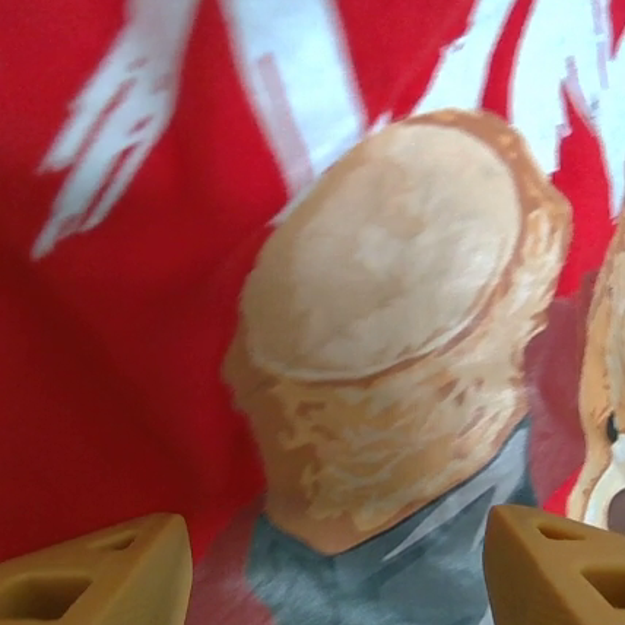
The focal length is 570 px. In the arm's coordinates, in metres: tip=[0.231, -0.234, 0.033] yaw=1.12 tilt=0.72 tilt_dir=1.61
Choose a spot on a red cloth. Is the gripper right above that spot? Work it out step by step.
Red cloth: at (56, 396)
Spot straight below the gripper: (281, 501)
Error right in the image ~ -0.037 m
Error up in the image ~ 0.026 m
Image right, in the arm's axes = (cos(yaw), sin(yaw)) = (cos(1.12), sin(1.12)) = (0.436, 0.900)
Image up, in the arm's axes = (-sin(yaw), cos(yaw)) = (-0.900, 0.436)
Move = error right * image right + error up * image up = -0.037 * (0.436, 0.900) + 0.026 * (-0.900, 0.436) = (-0.040, -0.022) m
New position = tip + move = (0.231, -0.234) + (-0.040, -0.022) = (0.191, -0.256) m
Length of the move = sqrt((-0.040)**2 + (-0.022)**2) = 0.046 m
Lined up (within 0.02 m)? 0.046 >= 0.02, so no
